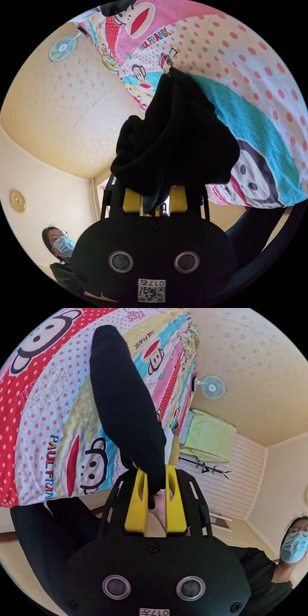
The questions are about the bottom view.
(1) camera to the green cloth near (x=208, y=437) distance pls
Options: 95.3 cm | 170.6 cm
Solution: 170.6 cm
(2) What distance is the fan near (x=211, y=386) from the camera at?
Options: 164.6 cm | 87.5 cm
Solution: 87.5 cm
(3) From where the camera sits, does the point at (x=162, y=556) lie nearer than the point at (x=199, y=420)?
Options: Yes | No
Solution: Yes
